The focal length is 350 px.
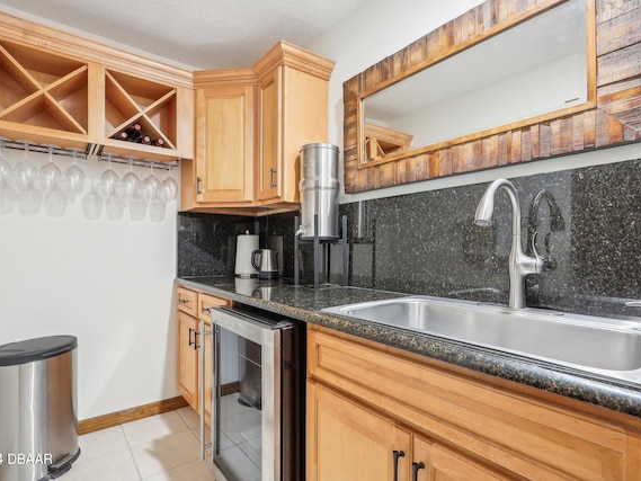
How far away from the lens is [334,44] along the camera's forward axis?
2.12 metres

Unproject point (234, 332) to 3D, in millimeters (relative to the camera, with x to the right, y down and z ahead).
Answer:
(-354, 383, 1461)

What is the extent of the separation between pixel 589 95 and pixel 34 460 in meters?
2.75

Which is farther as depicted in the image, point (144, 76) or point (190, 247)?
point (190, 247)

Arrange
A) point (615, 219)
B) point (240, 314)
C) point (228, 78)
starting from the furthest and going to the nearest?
point (228, 78) → point (240, 314) → point (615, 219)

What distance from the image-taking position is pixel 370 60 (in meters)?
1.87

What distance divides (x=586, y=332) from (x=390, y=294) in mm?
777

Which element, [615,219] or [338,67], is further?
[338,67]

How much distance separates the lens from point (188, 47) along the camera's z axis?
2.36 meters

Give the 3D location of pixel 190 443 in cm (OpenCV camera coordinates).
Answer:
(-77, 120, 209)

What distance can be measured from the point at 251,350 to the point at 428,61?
1.43m

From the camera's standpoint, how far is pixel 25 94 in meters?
1.99

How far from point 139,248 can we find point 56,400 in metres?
0.96

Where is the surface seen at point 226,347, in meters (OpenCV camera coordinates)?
(-0.42, 0.48, 1.57)

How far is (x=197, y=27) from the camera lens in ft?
6.97

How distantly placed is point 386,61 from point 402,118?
1.02 feet

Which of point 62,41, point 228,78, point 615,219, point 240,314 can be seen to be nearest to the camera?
point 615,219

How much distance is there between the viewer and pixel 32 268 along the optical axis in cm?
203

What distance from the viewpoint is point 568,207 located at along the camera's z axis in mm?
1122

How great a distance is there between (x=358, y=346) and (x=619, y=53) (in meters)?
1.13

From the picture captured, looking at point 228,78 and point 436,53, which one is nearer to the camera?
point 436,53

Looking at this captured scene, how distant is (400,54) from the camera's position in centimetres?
167

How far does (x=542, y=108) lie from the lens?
1191 mm
